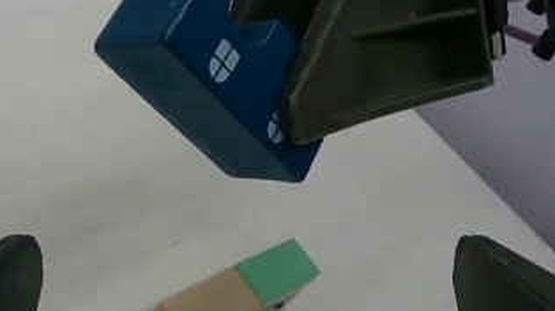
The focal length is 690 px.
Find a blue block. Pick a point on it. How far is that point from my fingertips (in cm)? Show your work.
Where the fingertips would meet: pixel (239, 285), depth ≈ 14.8 cm
Blue block: pixel (209, 73), depth ≈ 16.7 cm
Forward = object depth − fingertip depth = 16.7 − 14.8 = 1.9 cm
Right of the fingertips ≈ -0.8 cm
Down from the fingertips ≈ -4.8 cm
Straight-line distance = √(forward² + right² + down²) = √(1.9² + (-0.8)² + (-4.8)²) = 5.2 cm
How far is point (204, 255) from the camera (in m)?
0.48
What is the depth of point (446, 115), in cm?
80.5
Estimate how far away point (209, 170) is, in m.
0.55
